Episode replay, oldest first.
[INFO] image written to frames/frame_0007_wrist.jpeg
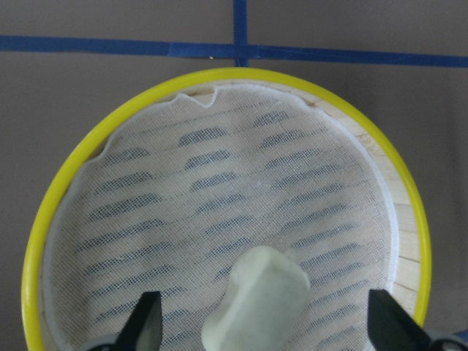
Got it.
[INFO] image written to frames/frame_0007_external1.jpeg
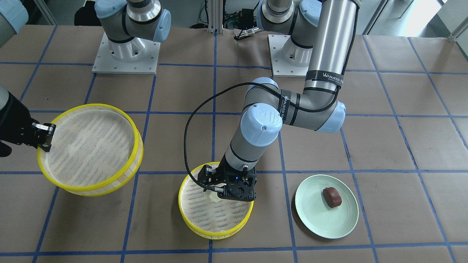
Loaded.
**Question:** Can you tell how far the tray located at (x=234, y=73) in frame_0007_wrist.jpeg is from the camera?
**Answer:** 18.2 cm.

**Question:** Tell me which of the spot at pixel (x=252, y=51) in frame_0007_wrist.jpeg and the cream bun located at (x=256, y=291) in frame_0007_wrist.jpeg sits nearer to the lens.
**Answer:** The cream bun located at (x=256, y=291) in frame_0007_wrist.jpeg.

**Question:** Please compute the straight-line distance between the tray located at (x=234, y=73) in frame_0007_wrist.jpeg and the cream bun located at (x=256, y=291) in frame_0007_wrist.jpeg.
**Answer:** 12.8 cm.

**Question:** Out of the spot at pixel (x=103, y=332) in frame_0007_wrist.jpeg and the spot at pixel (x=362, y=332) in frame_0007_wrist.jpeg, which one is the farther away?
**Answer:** The spot at pixel (x=362, y=332) in frame_0007_wrist.jpeg.

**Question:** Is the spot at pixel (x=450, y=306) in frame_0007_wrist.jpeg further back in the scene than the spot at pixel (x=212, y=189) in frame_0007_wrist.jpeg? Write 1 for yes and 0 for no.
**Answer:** 1

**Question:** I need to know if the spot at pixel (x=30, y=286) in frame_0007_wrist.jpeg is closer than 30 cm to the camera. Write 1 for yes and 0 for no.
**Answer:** 1

